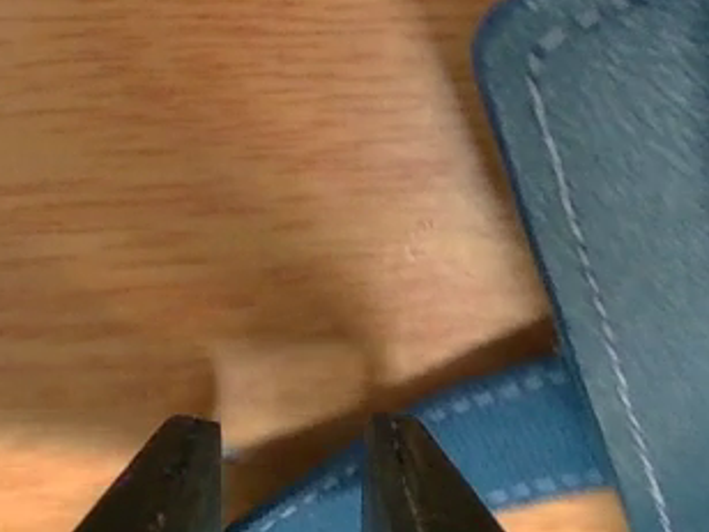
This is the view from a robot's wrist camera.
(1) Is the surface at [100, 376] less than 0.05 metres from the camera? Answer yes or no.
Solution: No.
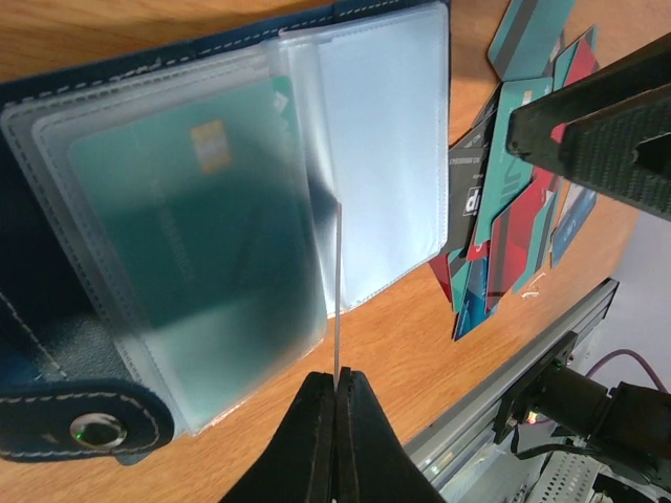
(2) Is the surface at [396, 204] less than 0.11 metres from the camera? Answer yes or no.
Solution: No.
